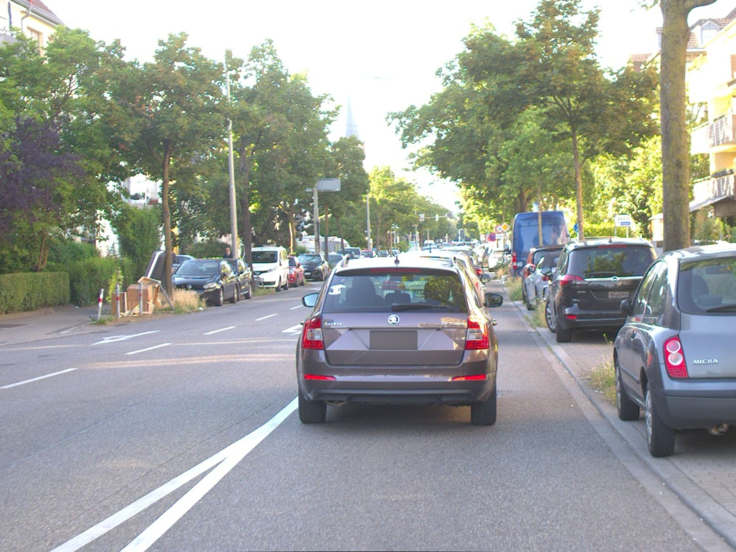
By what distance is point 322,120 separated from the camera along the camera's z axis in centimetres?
6543

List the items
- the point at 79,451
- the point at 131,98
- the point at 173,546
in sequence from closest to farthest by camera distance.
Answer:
the point at 173,546 → the point at 79,451 → the point at 131,98

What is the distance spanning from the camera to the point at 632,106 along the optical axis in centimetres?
3077

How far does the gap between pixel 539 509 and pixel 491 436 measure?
11.8 ft

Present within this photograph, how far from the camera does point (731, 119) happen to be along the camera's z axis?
77.1m

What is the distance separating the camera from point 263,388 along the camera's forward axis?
57.1 ft

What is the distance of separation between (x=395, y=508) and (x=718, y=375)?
2862 millimetres

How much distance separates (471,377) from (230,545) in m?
4.56

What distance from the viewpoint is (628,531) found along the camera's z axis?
8866 millimetres

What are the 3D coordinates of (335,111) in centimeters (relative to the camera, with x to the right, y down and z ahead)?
(-158, -798, 7681)

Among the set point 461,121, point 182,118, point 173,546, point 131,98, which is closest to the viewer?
point 173,546

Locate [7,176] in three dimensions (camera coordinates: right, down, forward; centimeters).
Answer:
(-844, -232, 3677)

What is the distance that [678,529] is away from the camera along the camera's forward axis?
29.3 feet

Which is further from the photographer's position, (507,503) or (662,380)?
(662,380)

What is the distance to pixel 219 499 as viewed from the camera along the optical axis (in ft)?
32.0

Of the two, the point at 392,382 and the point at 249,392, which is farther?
the point at 249,392

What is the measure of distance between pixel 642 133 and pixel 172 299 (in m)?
17.7

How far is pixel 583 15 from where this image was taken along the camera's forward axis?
32.1 meters

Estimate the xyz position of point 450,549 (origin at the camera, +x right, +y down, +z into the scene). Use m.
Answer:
(0.43, 1.41, 8.20)

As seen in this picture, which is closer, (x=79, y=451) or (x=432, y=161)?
(x=79, y=451)

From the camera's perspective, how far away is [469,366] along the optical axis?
1259 cm

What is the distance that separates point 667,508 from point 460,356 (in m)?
3.33

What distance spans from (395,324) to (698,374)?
2608 millimetres
